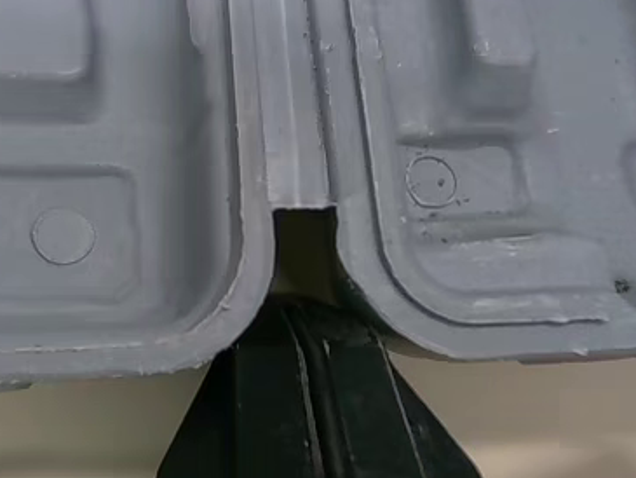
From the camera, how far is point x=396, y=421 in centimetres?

6.6 cm.

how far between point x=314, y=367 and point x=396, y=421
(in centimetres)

1.0 cm.

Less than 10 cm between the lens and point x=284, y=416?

Yes.

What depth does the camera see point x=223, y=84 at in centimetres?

8.4 cm.

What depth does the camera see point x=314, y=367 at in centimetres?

7.1 cm.

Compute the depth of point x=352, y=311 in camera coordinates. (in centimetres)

8.2 cm.

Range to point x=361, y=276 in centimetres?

7.7 cm.

